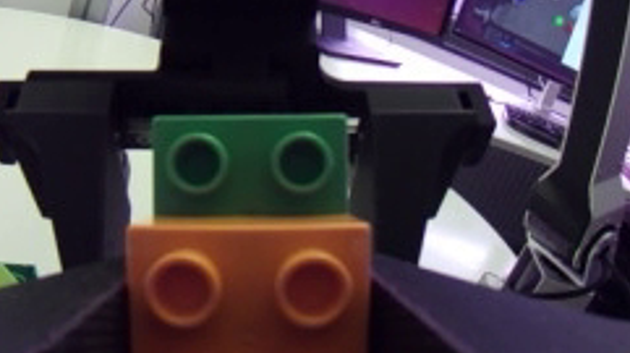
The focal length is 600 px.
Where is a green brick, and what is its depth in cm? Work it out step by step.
Pixel: (241, 163)
Edge pixels: (155, 166), (346, 166)
Size in pixels = 346 − 155 = 191 px
Actual size ≈ 3.0 cm
Depth = focal length × actual size ÷ size in pixels = 600 × 3.0 ÷ 191 = 9.4 cm
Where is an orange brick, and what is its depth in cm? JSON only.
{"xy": [249, 286], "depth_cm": 8.2}
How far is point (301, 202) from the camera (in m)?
0.093
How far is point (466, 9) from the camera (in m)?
1.666
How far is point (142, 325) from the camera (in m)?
0.082
